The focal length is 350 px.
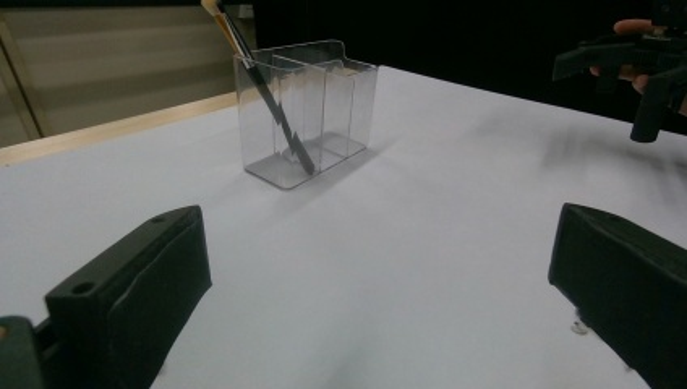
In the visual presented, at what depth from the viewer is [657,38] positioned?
34.4 cm

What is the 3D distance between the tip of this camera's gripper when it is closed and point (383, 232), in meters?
0.151

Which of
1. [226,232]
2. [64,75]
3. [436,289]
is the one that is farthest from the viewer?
[64,75]

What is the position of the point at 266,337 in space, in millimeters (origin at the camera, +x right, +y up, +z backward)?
(-40, -74, -181)

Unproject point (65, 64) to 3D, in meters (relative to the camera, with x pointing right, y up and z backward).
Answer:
(-0.963, 0.452, -1.206)

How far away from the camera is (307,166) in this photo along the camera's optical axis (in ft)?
0.998

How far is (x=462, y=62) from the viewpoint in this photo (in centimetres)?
123.4

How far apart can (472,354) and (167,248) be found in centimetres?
17.0

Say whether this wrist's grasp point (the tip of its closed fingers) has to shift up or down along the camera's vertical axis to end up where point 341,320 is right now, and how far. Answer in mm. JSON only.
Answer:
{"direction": "down", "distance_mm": 62}

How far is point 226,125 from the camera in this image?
39.7cm

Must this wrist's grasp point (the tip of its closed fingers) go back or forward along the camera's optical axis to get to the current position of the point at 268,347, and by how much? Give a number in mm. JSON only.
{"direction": "forward", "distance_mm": 63}

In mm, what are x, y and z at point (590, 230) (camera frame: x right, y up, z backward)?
(51, -8, -72)

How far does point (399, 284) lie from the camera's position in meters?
0.220

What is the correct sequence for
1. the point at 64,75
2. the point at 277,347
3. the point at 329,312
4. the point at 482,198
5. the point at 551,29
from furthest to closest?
the point at 64,75
the point at 551,29
the point at 482,198
the point at 329,312
the point at 277,347

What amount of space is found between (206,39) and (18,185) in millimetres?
1552

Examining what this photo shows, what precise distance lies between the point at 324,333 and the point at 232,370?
4.8 centimetres

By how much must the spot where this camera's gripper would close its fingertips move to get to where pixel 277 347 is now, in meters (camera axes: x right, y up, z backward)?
(-0.043, -0.070, -0.064)

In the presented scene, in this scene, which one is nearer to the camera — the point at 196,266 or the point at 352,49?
the point at 196,266

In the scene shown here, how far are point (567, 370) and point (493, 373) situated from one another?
4.1 cm

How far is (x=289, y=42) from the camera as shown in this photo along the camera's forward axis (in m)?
1.483

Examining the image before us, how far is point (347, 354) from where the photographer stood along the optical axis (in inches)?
6.99

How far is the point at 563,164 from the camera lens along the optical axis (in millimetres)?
388

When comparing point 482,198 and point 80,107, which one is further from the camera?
point 80,107

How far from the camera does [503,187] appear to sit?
0.334m

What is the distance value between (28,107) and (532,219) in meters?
1.524

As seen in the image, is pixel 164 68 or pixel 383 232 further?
pixel 164 68

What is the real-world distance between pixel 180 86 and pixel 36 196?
4.945 feet
